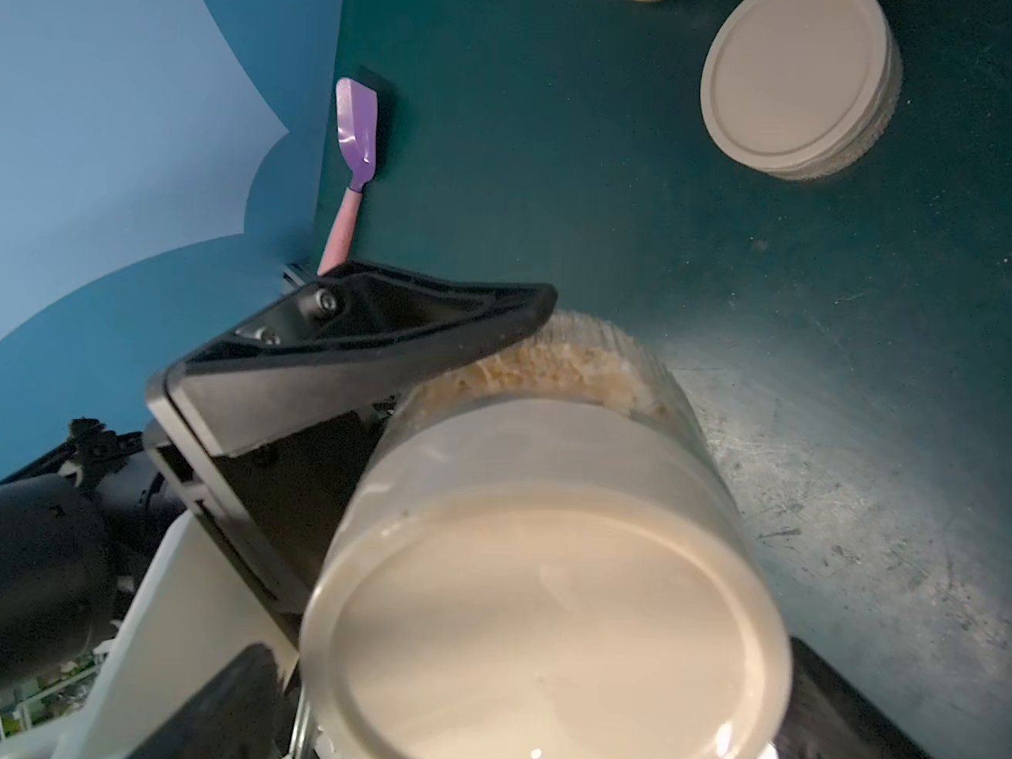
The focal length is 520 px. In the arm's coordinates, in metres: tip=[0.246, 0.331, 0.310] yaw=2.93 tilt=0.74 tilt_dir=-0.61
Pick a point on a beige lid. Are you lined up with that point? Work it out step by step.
Beige lid: pixel (547, 660)
Going straight down, the gripper lands at: (512, 675)
Gap right in the picture ≈ 0.009 m
Gap up in the picture ≈ 0.008 m
Picture right, in the arm's axes = (cos(yaw), sin(yaw)) = (cos(2.93), sin(2.93)) = (-0.978, 0.210)
Picture up, in the arm's axes = (-sin(yaw), cos(yaw)) = (-0.210, -0.978)
Move = gap right * picture right + gap up * picture up = 0.009 * (-0.978, 0.210) + 0.008 * (-0.210, -0.978) = (-0.010, -0.006) m
New position = tip + move = (0.246, 0.331) + (-0.010, -0.006) = (0.236, 0.325) m
Distance to move = sqrt((-0.010)^2 + (-0.006)^2) = 0.012 m
Lined up (within 0.02 m)? 0.012 < 0.02, so yes
